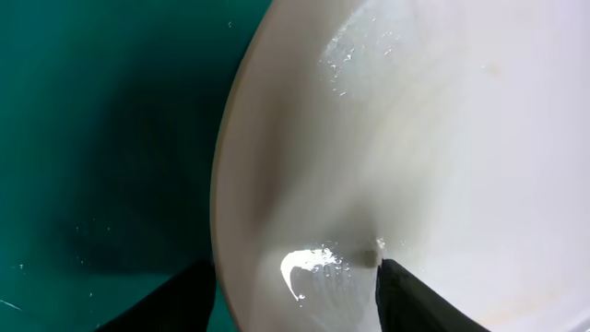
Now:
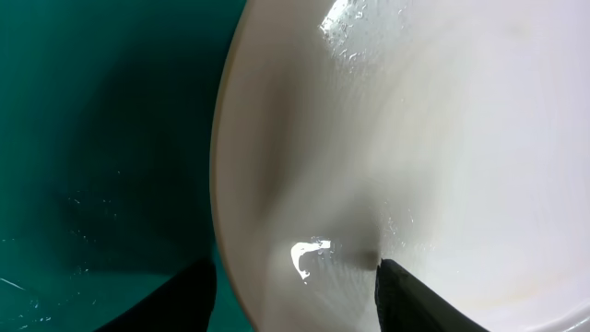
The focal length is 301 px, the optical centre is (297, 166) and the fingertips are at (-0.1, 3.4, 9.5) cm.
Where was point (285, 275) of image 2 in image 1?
[279, 291]
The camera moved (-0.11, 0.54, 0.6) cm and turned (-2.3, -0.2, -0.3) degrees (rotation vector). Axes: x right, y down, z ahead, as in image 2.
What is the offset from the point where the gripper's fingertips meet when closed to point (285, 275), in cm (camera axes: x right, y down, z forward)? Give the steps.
Same point in image 1: (279, 291)
Lens distortion: small
With the camera's turn undone = (279, 291) rotated by (2.3, 0.2, 0.3) degrees = (280, 277)
Parallax in x = 280 - 285 = -5 px, too small to triangulate
Estimated depth ≈ 9.4 cm
Right of the camera = (x - centre x) · depth / focal length = (285 - 297) · 9.4 / 301 = -0.4 cm
Down from the camera = (y - centre y) · depth / focal length = (275 - 166) · 9.4 / 301 = 3.4 cm
From the fingertips = (right, down, depth) - fingertips = (-0.4, 3.4, 9.4) - (-0.1, 3.4, 9.5) = (-0.3, 0.0, -0.1) cm
Between the fingers? yes
